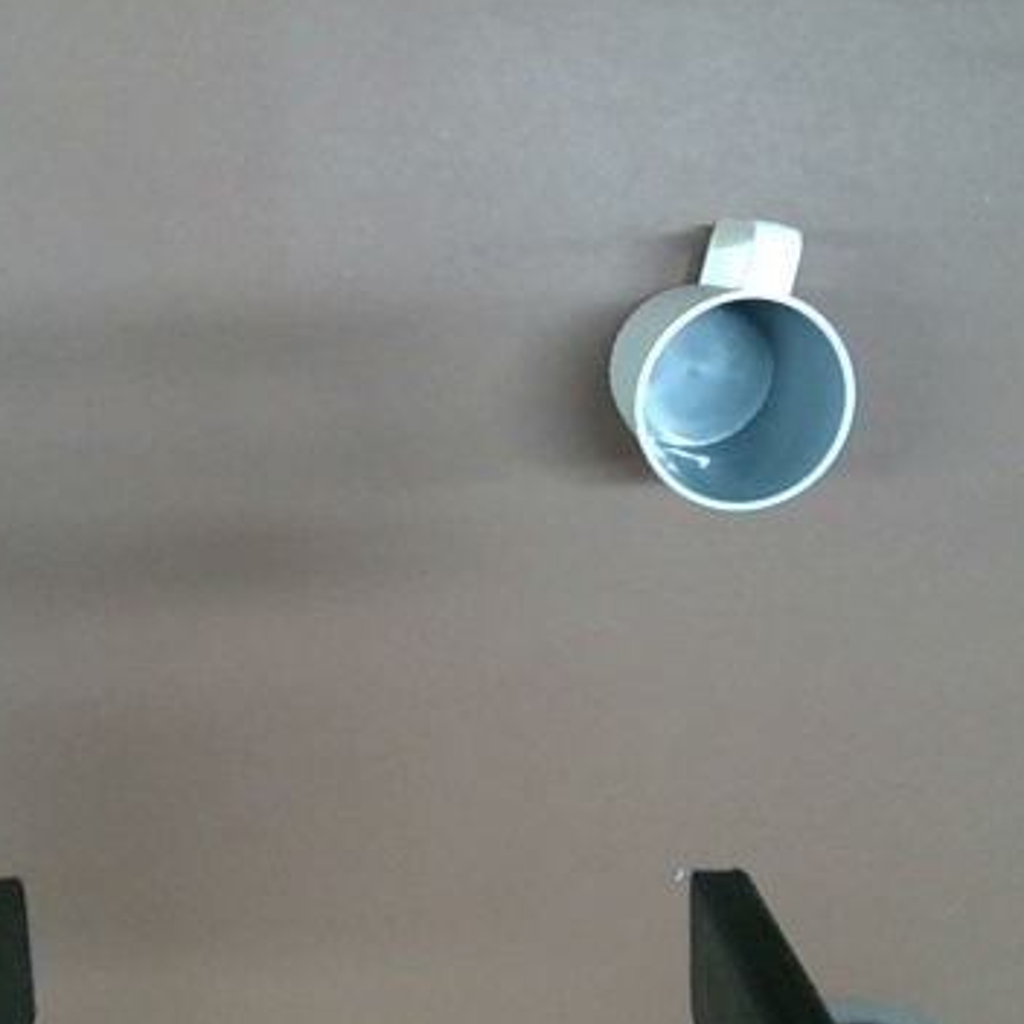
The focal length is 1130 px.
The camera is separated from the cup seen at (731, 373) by 49.5 cm.
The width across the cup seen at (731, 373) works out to 8.6 cm.
